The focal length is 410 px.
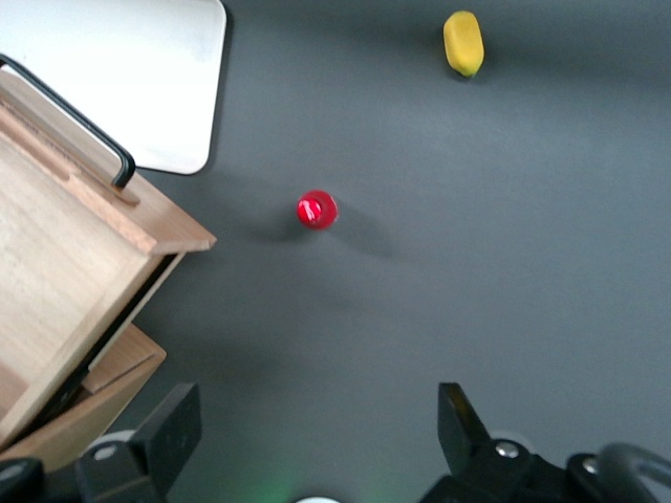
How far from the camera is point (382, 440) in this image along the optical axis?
681 mm

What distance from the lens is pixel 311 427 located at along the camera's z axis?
2.236ft

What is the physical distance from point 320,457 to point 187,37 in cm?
71.2

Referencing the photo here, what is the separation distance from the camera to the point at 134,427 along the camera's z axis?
0.69 m

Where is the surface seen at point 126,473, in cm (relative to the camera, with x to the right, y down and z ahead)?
(-4.9, 5.1, 9.1)

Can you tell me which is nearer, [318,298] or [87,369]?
[87,369]

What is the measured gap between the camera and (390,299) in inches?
25.61

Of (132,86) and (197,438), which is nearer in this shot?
(197,438)

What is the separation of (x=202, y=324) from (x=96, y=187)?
368mm

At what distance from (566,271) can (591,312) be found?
0.08 meters

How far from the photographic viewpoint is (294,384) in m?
0.67

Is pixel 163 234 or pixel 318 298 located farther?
pixel 318 298

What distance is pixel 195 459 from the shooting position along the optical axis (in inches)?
27.38

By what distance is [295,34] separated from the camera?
60.7 centimetres

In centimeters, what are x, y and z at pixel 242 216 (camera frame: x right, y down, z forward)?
(-15.5, -5.6, 64.0)

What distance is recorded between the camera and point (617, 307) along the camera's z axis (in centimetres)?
64.2

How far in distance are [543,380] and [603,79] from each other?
1.578ft
